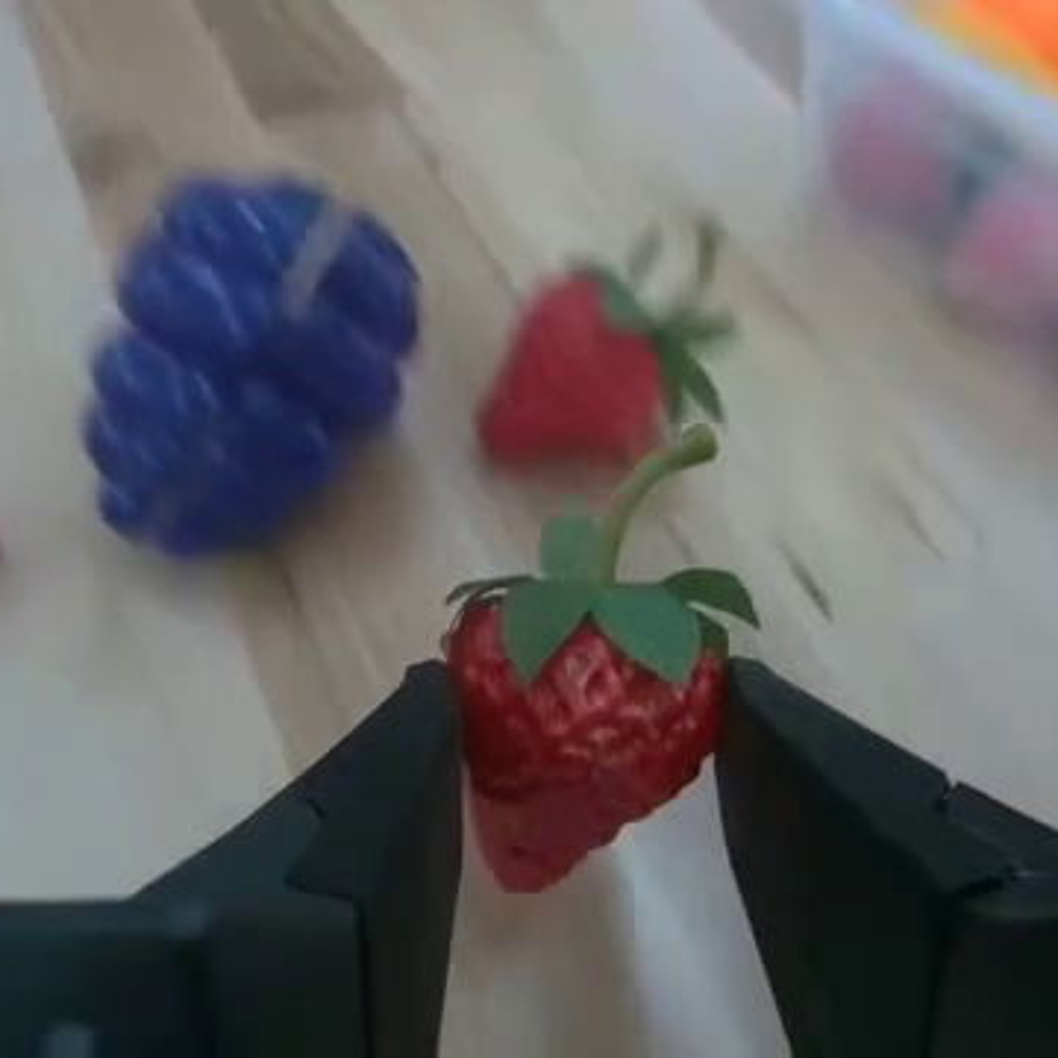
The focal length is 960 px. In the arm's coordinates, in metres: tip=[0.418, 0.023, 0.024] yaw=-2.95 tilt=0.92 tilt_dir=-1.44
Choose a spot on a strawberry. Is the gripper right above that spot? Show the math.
Strawberry: pixel (601, 371)
Spot straight below the gripper: (587, 697)
Error right in the image: about 0.008 m
Error up in the image: about 0.069 m
Image right, in the arm's axes = (cos(yaw), sin(yaw)) = (cos(-2.95), sin(-2.95)) = (-0.982, -0.190)
Image up, in the arm's axes = (-sin(yaw), cos(yaw)) = (0.190, -0.982)
Move = error right * image right + error up * image up = 0.008 * (-0.982, -0.190) + 0.069 * (0.190, -0.982) = (0.005, -0.069) m
Goal = tip + move = (0.418, 0.023) + (0.005, -0.069) = (0.423, -0.046) m
Length of the move = sqrt(0.005^2 + (-0.069)^2) = 0.069 m
Lined up (within 0.02 m)? 0.069 >= 0.02, so no
